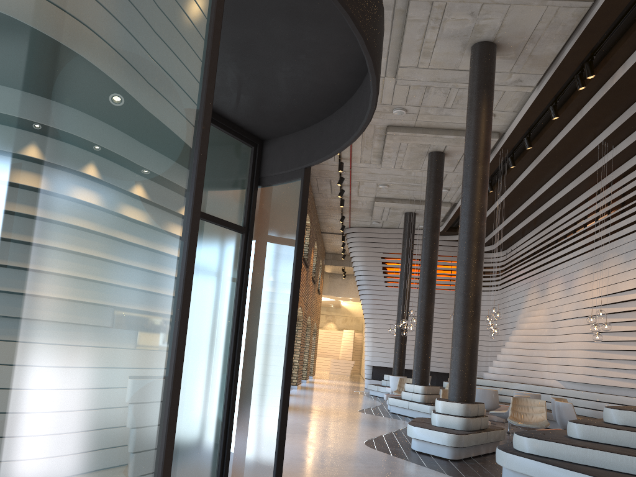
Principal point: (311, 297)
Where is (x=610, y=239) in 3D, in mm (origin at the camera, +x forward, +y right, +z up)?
(10949, 5982, 1166)

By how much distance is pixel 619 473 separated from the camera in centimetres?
498

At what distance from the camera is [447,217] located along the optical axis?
755 inches

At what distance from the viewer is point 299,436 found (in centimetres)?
778

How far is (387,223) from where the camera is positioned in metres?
20.1

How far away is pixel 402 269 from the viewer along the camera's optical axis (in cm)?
1766

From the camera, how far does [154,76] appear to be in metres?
1.37

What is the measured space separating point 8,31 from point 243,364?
2.90m

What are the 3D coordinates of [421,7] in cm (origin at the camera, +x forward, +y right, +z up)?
(747, 150, 396)

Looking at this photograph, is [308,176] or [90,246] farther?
[308,176]

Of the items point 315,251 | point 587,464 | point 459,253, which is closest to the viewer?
point 587,464

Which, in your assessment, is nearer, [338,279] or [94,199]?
[94,199]

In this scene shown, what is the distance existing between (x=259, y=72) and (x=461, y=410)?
223 inches

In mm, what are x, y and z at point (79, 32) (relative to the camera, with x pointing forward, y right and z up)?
(1279, -543, 619)

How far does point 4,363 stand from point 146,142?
609mm

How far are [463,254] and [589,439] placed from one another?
3.08m

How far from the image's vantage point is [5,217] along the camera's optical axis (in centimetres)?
119

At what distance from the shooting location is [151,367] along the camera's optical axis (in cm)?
135

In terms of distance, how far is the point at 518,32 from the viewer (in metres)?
7.82

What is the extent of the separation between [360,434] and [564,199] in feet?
27.5

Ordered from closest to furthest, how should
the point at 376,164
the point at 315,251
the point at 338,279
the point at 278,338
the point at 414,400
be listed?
the point at 278,338, the point at 414,400, the point at 376,164, the point at 315,251, the point at 338,279

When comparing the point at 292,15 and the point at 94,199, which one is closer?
the point at 94,199

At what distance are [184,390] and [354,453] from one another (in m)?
3.88
